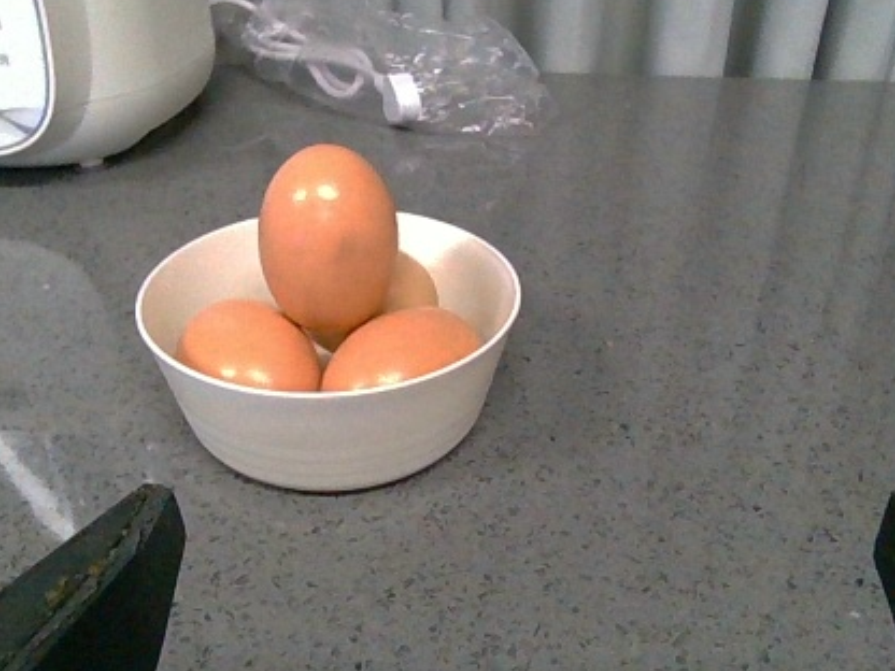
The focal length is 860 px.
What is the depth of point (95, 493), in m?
0.25
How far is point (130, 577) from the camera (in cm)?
8.6
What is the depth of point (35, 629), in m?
0.07
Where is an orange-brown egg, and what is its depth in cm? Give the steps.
Position in the image: (239, 340)
Endpoints: (186, 327), (318, 360)
Size in the image = sqrt((318 - 186)^2 + (360 - 327)^2) = 136 px
Physical size ≈ 4.1 cm
Distance from the camera = focal length * physical size / size in the image = 860 * 4.1 / 136 = 25.9 cm
